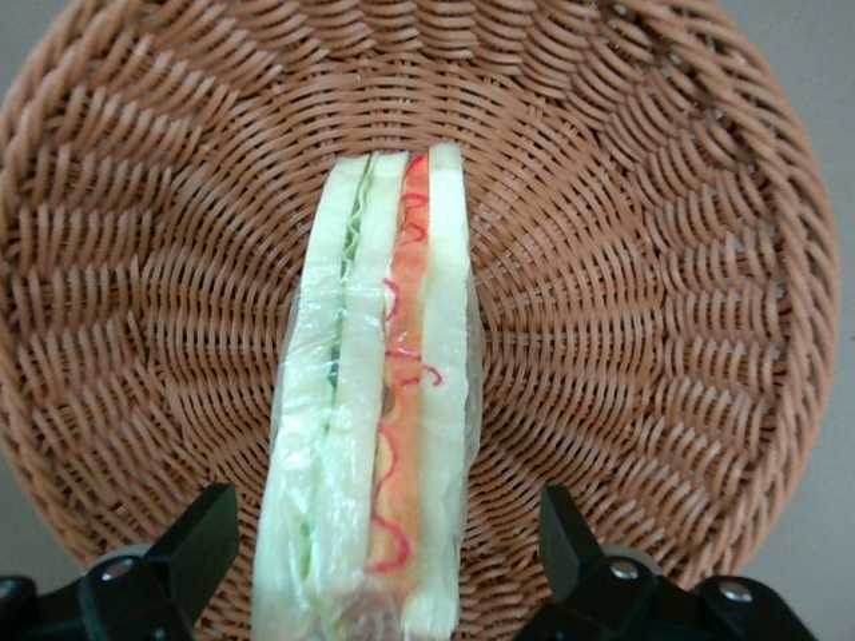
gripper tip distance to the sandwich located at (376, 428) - 4.6cm
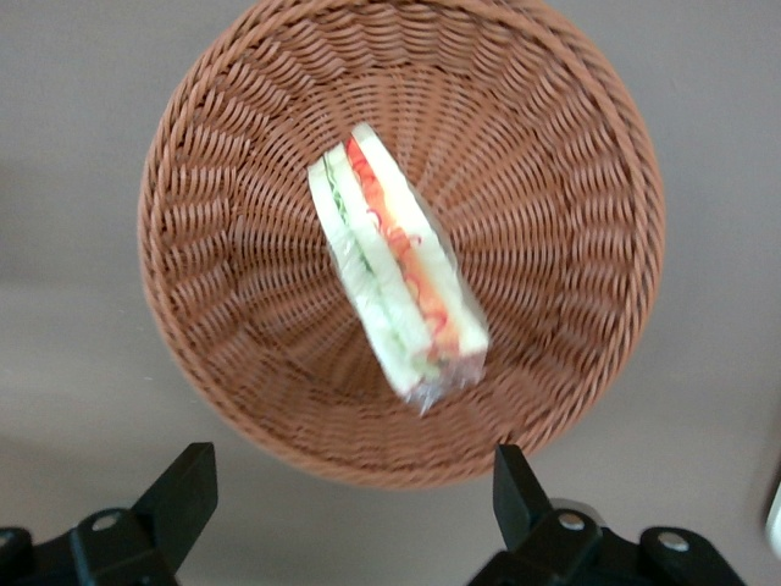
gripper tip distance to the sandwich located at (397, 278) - 8.3cm
